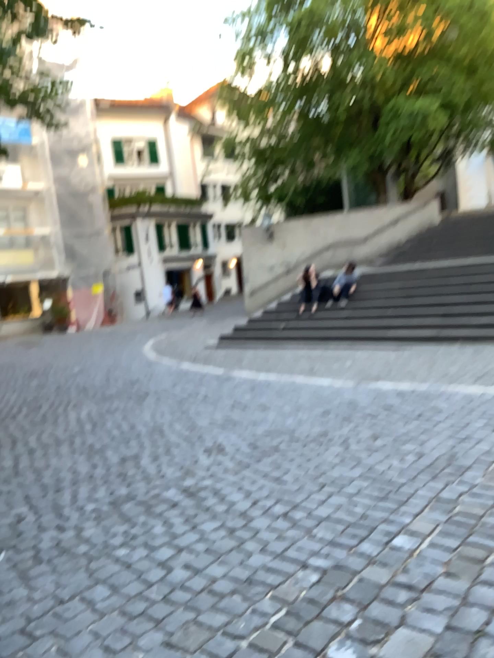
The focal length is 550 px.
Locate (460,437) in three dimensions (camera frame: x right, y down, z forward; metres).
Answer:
(1.67, 0.90, 4.28)

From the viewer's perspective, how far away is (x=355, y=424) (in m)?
4.91

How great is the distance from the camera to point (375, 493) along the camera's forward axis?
3334 mm

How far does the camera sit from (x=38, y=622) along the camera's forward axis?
94.1 inches

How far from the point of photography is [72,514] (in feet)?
11.7

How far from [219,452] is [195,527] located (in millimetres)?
1360

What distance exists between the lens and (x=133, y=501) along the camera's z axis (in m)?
3.64

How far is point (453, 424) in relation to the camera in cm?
465

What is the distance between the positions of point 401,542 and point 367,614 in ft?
2.04

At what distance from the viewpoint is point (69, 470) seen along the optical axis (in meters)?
4.48

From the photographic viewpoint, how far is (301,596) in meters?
2.35

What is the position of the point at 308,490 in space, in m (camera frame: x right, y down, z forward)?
(0.39, 1.06, 3.46)

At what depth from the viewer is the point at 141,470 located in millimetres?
4258

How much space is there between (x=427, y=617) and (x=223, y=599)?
2.76ft

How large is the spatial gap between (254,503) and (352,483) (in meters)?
0.65

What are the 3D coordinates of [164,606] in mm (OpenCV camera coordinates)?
(-352, 1237, 2395)
